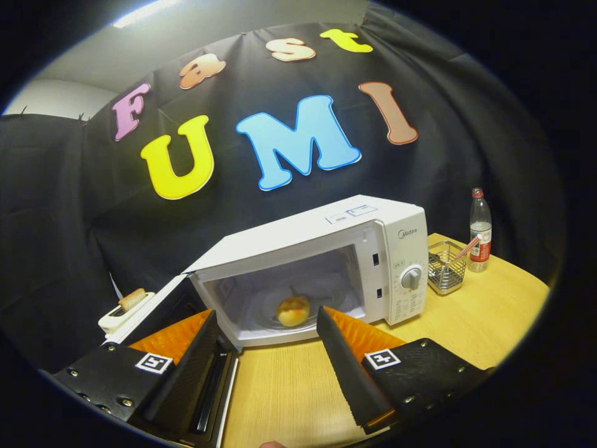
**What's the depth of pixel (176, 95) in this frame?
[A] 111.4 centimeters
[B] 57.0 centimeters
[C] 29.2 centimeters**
B

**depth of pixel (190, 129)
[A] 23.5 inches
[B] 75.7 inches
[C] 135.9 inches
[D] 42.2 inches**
A

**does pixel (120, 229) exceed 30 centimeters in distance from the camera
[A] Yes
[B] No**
A

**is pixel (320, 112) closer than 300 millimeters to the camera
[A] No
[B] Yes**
A

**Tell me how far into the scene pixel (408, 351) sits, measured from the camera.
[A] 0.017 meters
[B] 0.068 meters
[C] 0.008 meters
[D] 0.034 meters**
B

